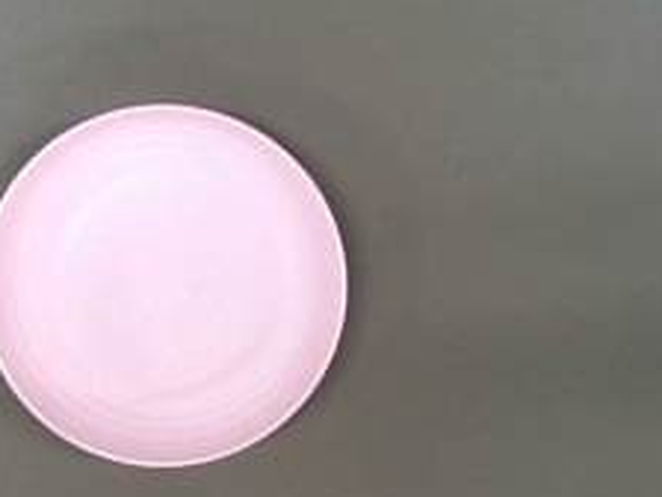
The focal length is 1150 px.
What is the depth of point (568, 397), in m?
0.659
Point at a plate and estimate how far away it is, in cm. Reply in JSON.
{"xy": [164, 255], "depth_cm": 64.5}
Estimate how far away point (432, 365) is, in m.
0.657
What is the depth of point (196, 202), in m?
0.641
